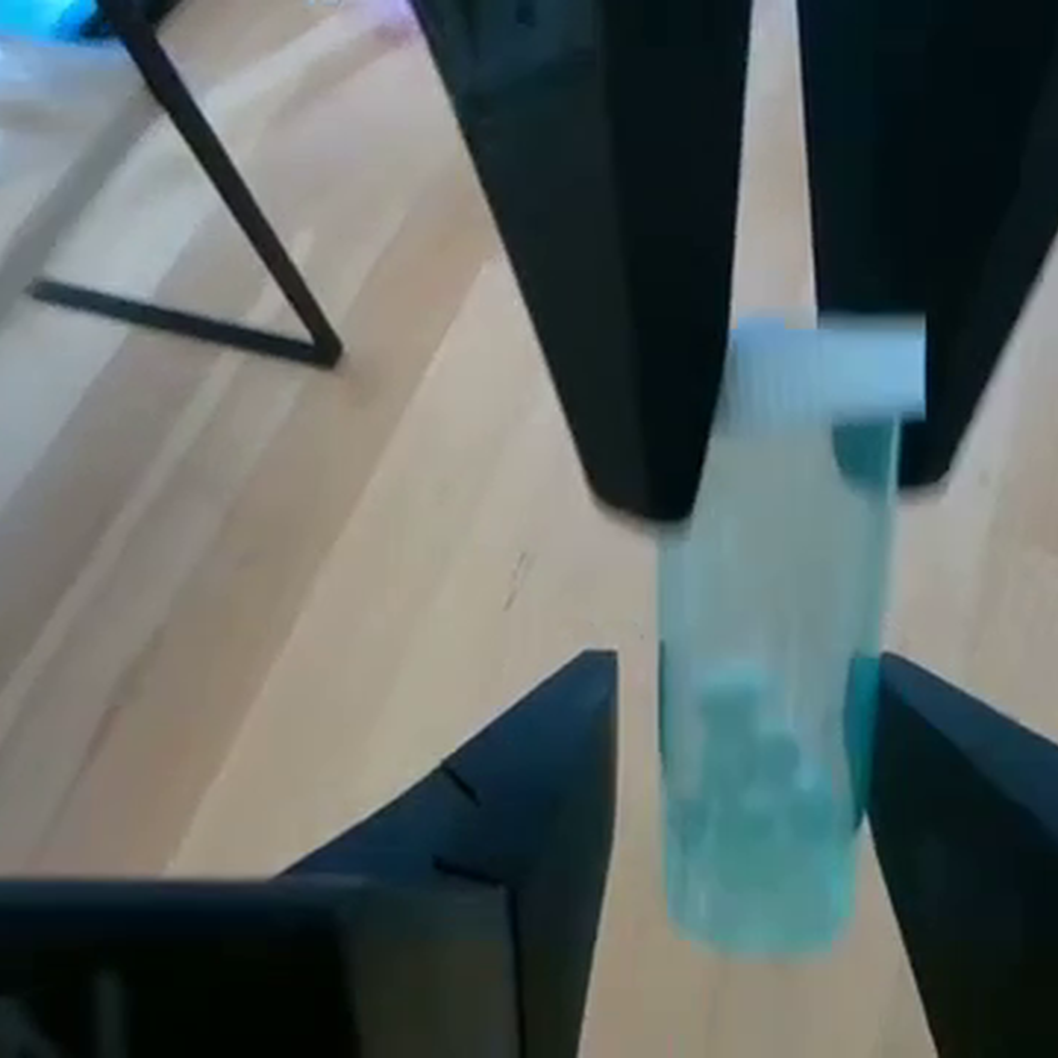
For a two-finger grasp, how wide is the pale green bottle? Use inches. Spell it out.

one inch

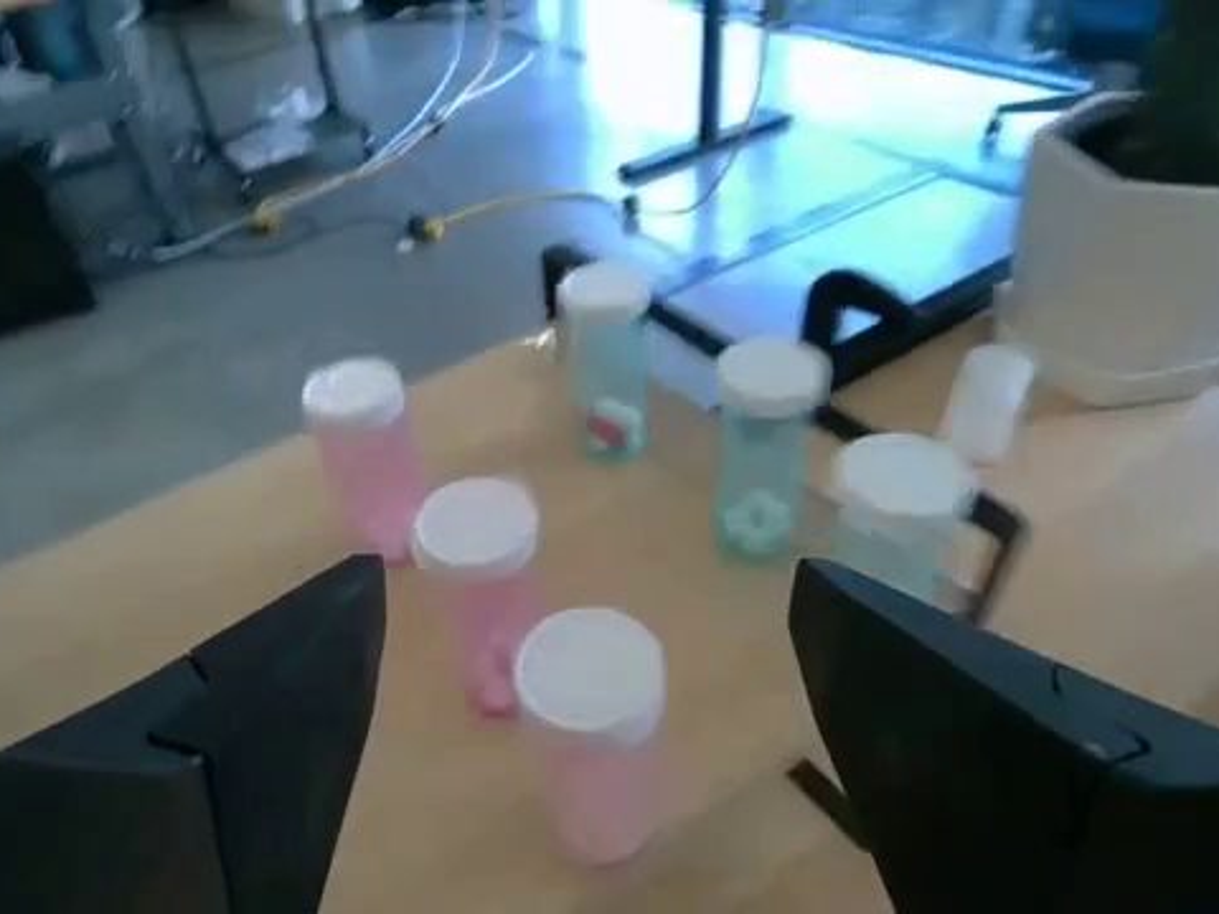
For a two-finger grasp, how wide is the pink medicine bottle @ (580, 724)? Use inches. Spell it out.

one inch

